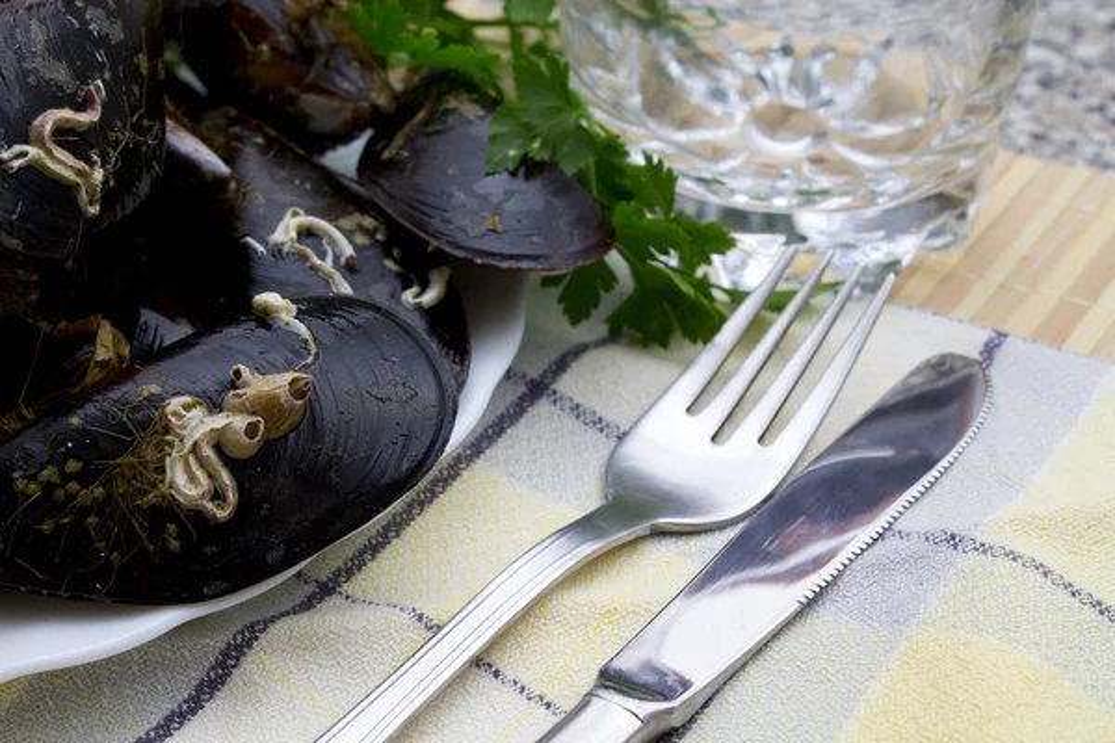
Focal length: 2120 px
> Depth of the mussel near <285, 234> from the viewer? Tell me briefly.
Maybe 38.2 cm.
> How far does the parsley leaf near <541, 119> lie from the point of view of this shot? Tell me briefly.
It's about 40.2 cm away.
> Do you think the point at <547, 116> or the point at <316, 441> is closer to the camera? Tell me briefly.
It's the point at <316, 441>.
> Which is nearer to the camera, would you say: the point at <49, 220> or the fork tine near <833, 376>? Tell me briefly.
Pretty sure it's the point at <49, 220>.
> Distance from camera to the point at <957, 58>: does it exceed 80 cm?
No.
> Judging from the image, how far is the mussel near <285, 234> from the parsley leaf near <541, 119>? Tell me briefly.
About 5.5 cm, straight-line.
